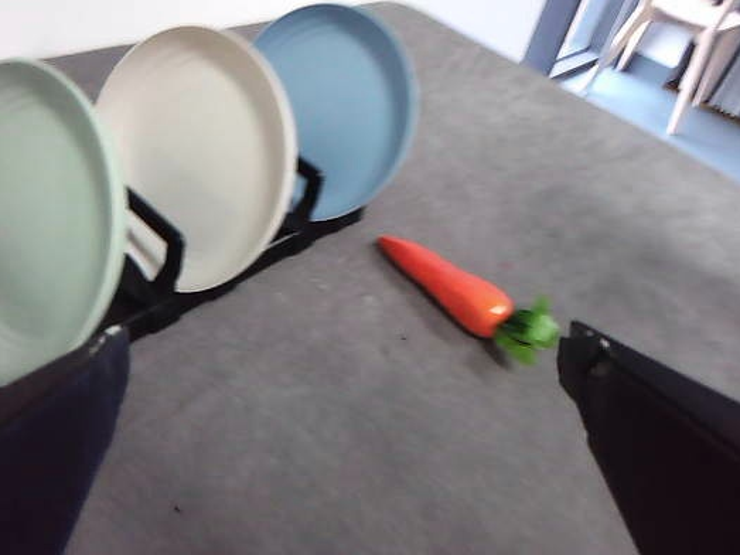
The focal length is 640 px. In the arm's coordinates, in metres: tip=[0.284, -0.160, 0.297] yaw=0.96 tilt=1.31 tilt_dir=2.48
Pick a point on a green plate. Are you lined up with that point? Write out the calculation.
Green plate: at (13, 217)
Spot straight below the gripper: below the picture
Error right in the picture ≈ -0.189 m
Error up in the picture ≈ 0.255 m
Picture right, in the arm's axes = (cos(yaw), sin(yaw)) = (cos(0.96), sin(0.96)) = (0.574, 0.819)
Picture up, in the arm's axes = (-sin(yaw), cos(yaw)) = (-0.819, 0.574)
Move = error right × picture right + error up × picture up = -0.189 × (0.574, 0.819) + 0.255 × (-0.819, 0.574) = (-0.317, -0.008) m
Goal = tip + move = (0.284, -0.160) + (-0.317, -0.008) = (-0.033, -0.168) m
Length of the move = √((-0.317)² + (-0.008)²) = 0.317 m
Lined up (within 0.02 m)? 0.317 ≥ 0.02, so no
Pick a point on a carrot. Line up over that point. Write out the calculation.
Carrot: at (453, 288)
Spot straight below the gripper: below the picture
Error right in the picture ≈ 0.138 m
Error up in the picture ≈ 0.317 m
Picture right, in the arm's axes = (cos(yaw), sin(yaw)) = (cos(0.96), sin(0.96)) = (0.574, 0.819)
Picture up, in the arm's axes = (-sin(yaw), cos(yaw)) = (-0.819, 0.574)
Move = error right × picture right + error up × picture up = 0.138 × (0.574, 0.819) + 0.317 × (-0.819, 0.574) = (-0.180, 0.295) m
Goal = tip + move = (0.284, -0.160) + (-0.180, 0.295) = (0.104, 0.135) m
Length of the move = √((-0.180)² + 0.295²) = 0.346 m
Lined up to begin with (within 0.02 m)? 0.346 ≥ 0.02, so no
